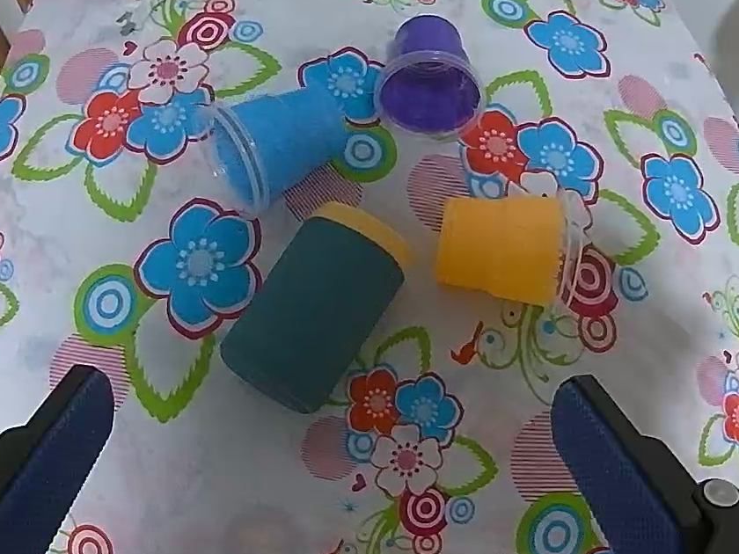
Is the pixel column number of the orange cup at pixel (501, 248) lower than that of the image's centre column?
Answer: no
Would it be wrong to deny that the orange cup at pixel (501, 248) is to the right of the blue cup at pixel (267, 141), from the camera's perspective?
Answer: yes
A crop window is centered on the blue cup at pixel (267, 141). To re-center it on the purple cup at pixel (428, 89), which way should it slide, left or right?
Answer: right
